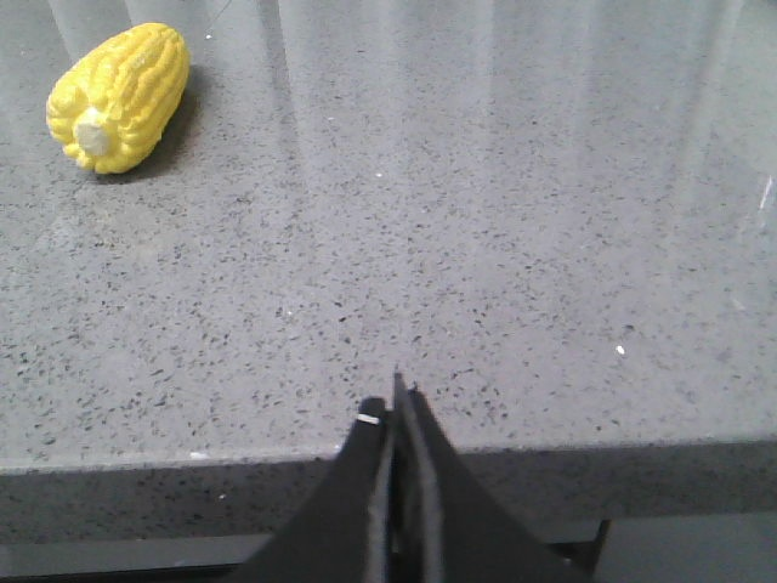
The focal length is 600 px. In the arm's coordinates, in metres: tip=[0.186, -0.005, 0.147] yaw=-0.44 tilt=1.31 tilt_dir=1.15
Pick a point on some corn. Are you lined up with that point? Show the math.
Corn: pixel (119, 97)
Spot straight below the gripper: (414, 560)
Offset right in the picture ≈ -0.127 m
Offset up in the picture ≈ 0.204 m
Picture right, in the arm's axes = (cos(yaw), sin(yaw)) = (cos(-0.44), sin(-0.44)) = (0.905, -0.426)
Picture up, in the arm's axes = (-sin(yaw), cos(yaw)) = (0.426, 0.905)
Move = offset right × picture right + offset up × picture up = -0.127 × (0.905, -0.426) + 0.204 × (0.426, 0.905) = (-0.028, 0.239) m
Target = tip + move = (0.186, -0.005) + (-0.028, 0.239) = (0.158, 0.234) m
Length of the move = √((-0.028)² + 0.239²) = 0.241 m
Lined up (within 0.02 m)? 0.241 ≥ 0.02, so no
